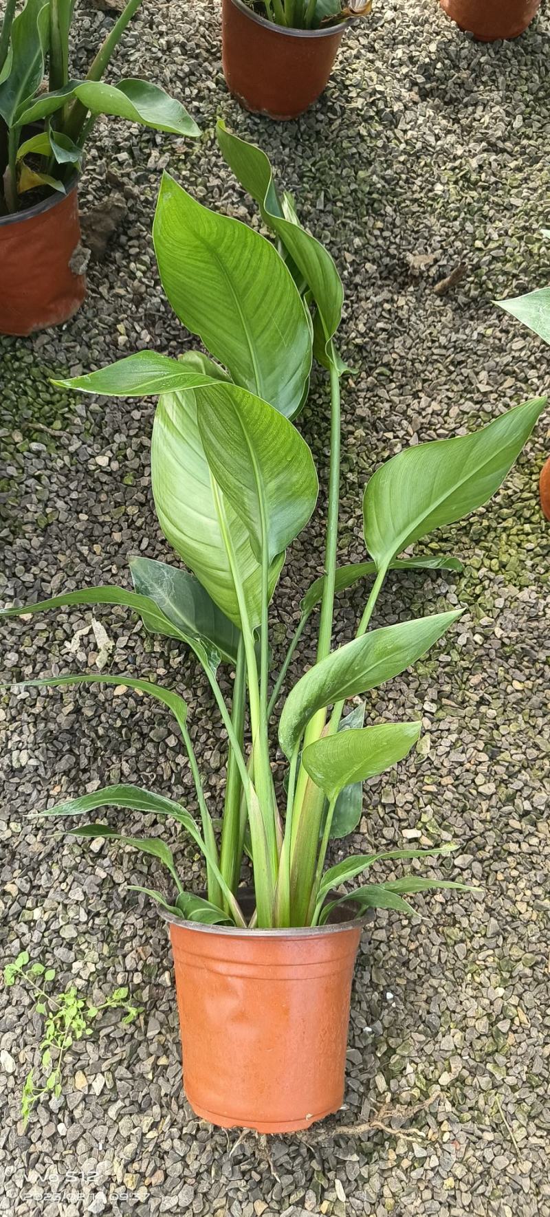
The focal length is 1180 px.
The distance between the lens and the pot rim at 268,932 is 1013 millimeters.
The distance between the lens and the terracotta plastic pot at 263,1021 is 1036 millimeters.
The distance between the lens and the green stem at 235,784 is 1165 millimeters.
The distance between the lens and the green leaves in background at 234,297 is 968 millimeters.
